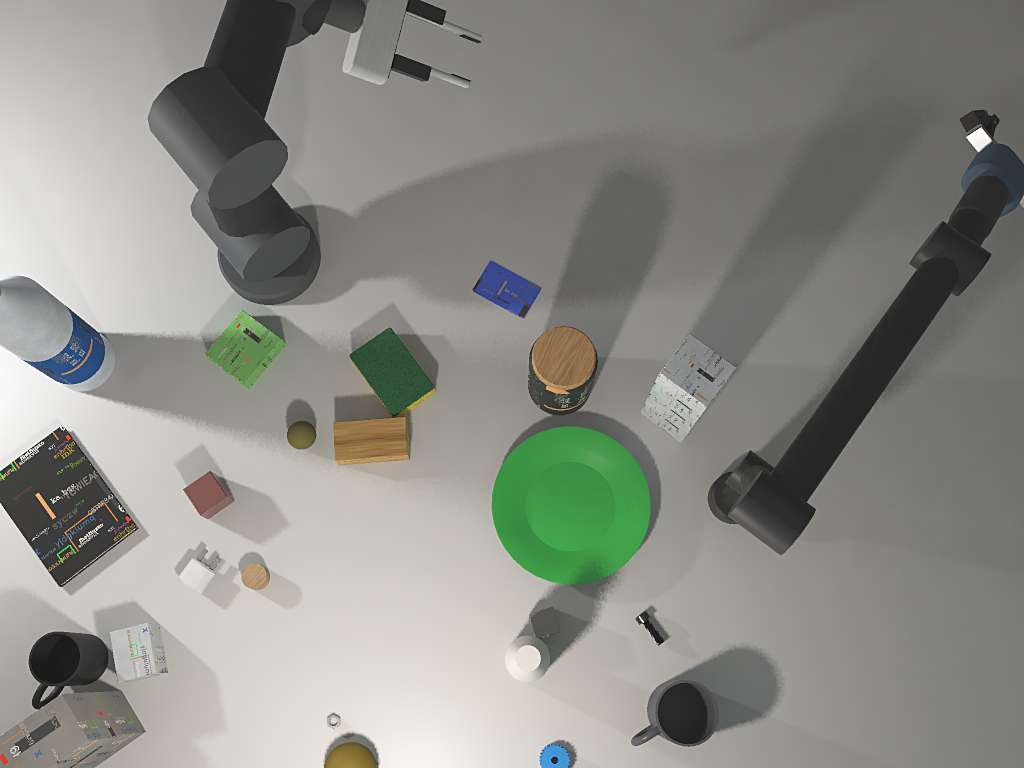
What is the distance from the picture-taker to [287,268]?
5.146ft

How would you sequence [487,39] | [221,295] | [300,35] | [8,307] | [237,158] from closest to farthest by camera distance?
[237,158] < [8,307] < [300,35] < [221,295] < [487,39]

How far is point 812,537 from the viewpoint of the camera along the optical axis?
4.947ft

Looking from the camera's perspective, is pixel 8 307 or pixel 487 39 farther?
pixel 487 39

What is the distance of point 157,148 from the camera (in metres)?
1.655

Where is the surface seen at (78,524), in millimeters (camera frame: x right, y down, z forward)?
(-586, 190, 1503)

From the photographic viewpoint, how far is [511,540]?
4.889ft

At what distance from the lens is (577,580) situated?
1.473 metres

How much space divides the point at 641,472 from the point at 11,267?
950 millimetres

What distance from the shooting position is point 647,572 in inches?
58.93

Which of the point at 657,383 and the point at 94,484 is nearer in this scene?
the point at 657,383

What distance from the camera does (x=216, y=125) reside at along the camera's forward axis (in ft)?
3.988

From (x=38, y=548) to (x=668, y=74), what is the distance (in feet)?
3.704

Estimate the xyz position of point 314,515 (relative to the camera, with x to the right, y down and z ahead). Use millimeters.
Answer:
(-270, 179, 1517)

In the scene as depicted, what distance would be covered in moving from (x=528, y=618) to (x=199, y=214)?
2.254ft

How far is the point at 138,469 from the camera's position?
1.534 meters

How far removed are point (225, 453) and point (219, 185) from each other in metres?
0.446

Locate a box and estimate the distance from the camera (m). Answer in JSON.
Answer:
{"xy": [245, 349], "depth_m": 1.546}
